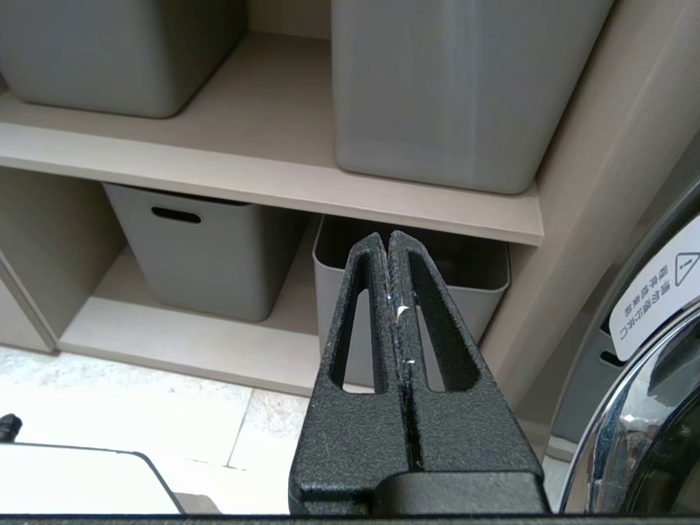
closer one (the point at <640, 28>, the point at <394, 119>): The point at <640, 28>.
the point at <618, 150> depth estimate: 375 mm.
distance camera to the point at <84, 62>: 562 mm.
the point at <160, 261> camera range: 799 mm.
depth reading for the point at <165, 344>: 850 mm.
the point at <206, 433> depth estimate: 776 mm.
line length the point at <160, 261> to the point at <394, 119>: 502 mm.
